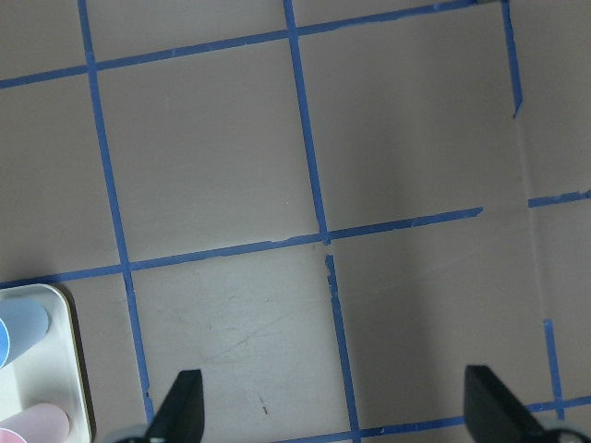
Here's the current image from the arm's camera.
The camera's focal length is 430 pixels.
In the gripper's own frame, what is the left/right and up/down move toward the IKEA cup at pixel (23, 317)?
Left 31.3 cm; down 8.0 cm
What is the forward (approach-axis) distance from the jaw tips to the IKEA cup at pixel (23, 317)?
29.4 cm
